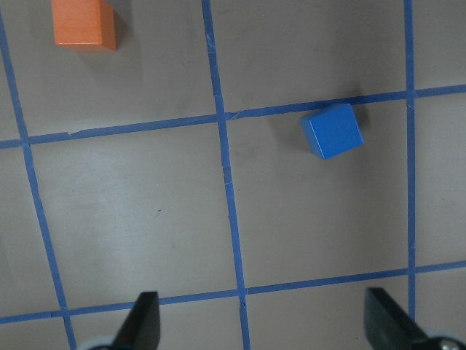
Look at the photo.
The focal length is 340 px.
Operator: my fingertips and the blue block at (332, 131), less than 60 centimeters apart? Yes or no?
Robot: yes
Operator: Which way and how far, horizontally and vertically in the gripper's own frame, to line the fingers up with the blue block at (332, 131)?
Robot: 9.6 centimeters to the right, 8.1 centimeters up
